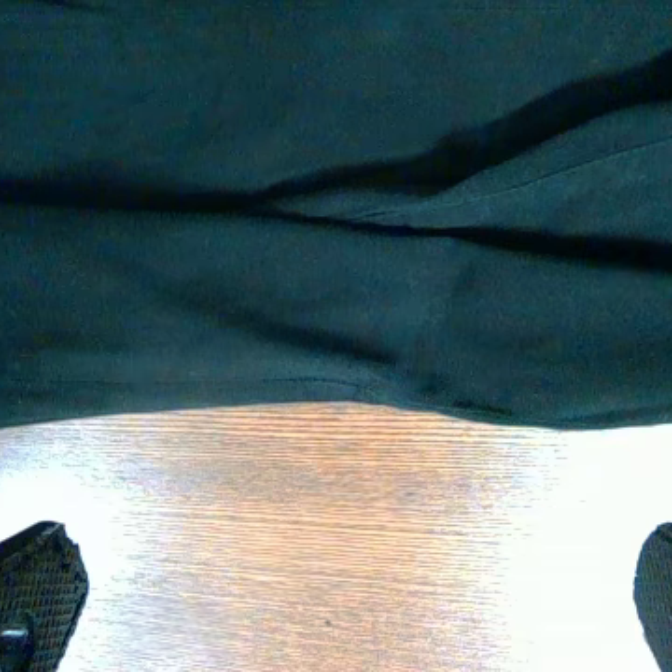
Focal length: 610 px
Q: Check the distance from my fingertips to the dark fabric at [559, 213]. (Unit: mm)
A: Around 164 mm, I'd say.
